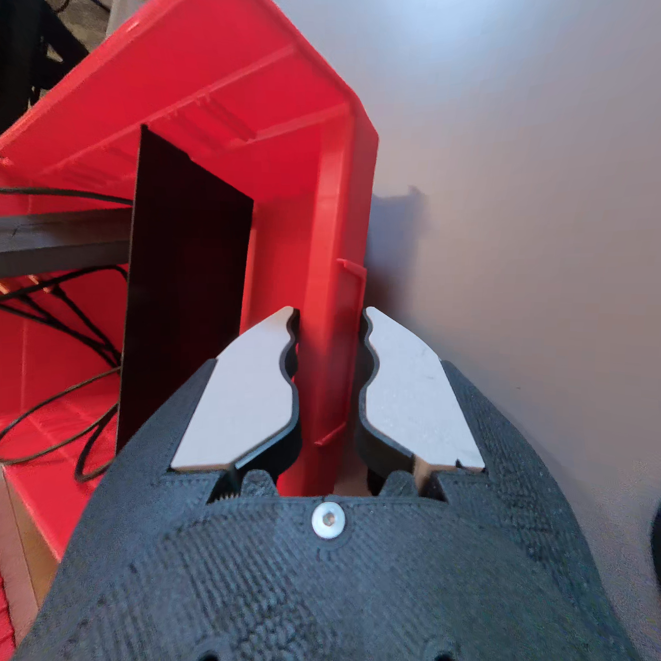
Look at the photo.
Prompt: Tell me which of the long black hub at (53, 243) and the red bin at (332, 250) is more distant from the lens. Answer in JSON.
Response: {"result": "long black hub"}

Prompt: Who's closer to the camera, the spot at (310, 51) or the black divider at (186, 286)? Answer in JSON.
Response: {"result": "spot at (310, 51)"}

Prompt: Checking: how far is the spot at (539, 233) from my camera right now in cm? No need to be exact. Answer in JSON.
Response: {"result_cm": 12}

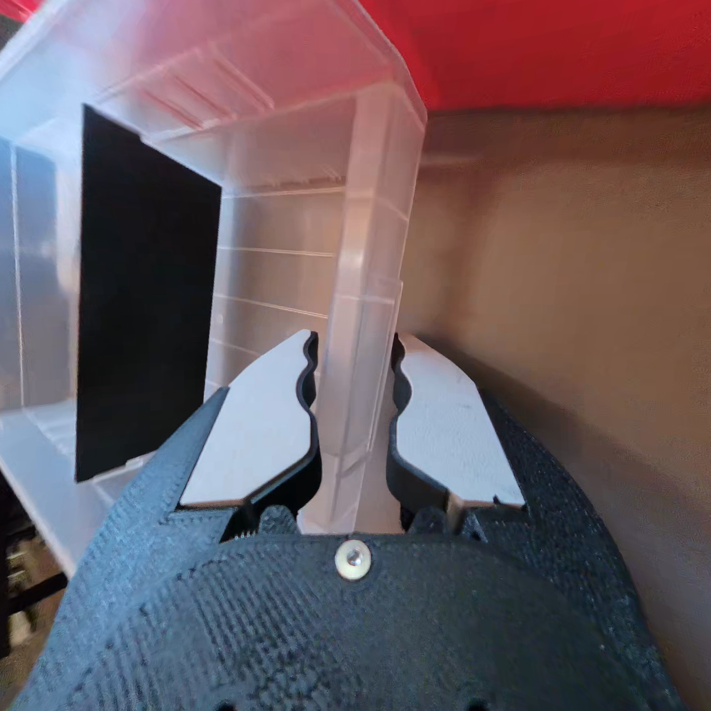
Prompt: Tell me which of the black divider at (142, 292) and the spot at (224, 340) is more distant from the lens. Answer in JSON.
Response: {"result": "spot at (224, 340)"}

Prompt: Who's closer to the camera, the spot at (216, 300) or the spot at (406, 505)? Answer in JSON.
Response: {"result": "spot at (406, 505)"}

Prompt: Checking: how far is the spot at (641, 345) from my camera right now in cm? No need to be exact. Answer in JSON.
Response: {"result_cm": 11}

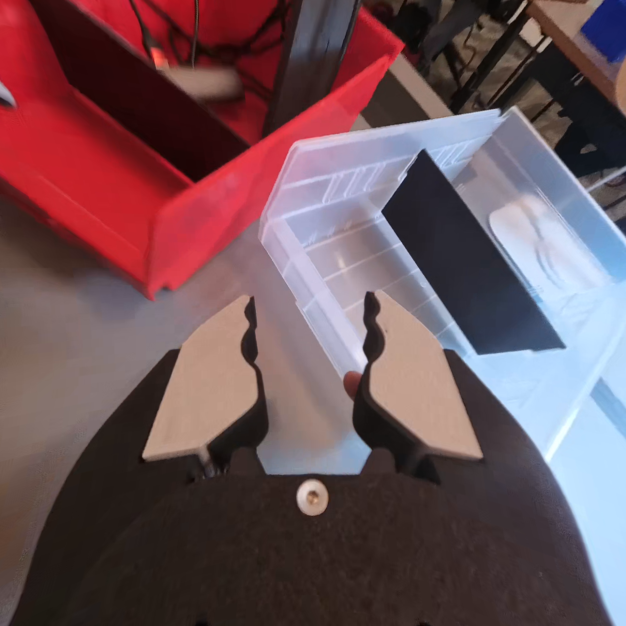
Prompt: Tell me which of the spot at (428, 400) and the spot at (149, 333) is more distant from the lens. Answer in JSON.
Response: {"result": "spot at (149, 333)"}

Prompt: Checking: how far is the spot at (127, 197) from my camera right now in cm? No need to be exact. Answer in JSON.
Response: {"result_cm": 21}

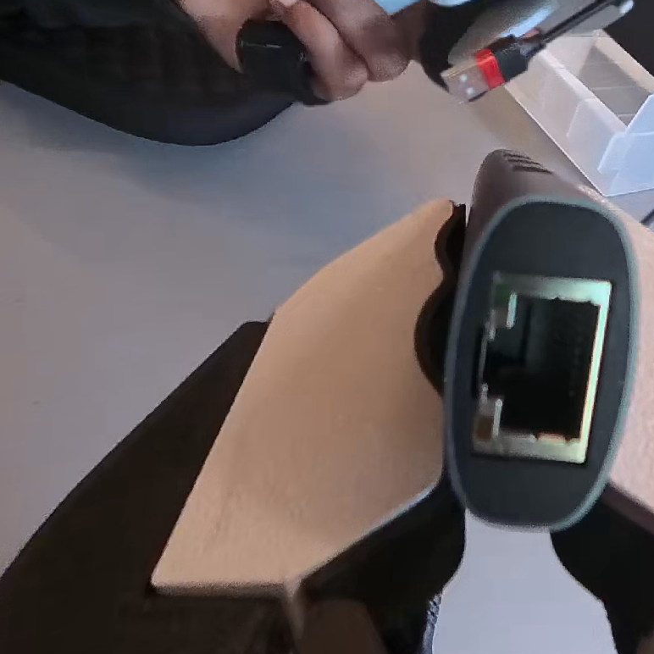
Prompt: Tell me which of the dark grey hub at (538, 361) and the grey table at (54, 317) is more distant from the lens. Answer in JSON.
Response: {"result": "grey table"}

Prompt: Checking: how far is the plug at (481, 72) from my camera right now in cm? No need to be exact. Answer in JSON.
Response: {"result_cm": 22}

